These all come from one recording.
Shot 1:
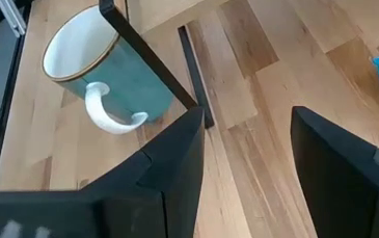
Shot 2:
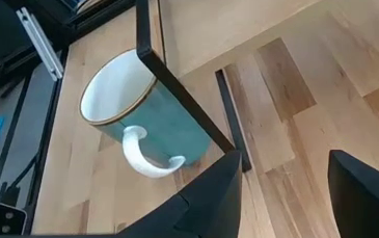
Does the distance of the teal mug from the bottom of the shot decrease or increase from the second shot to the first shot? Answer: increase
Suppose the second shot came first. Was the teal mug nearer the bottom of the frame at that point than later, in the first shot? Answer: yes
